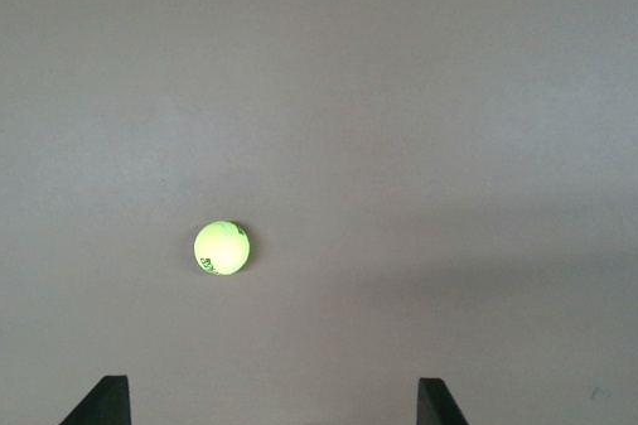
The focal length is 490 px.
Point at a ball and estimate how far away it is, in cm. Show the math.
Position in the image: (222, 244)
Edges: (194, 247), (249, 247)
Size in the image = 249 - 194 = 55 px
Physical size ≈ 6.7 cm
Distance from the camera = focal length · physical size / size in the image = 490 · 6.7 / 55 = 59.7 cm
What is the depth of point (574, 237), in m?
0.65
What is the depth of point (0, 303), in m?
0.66
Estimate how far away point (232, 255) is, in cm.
60.0
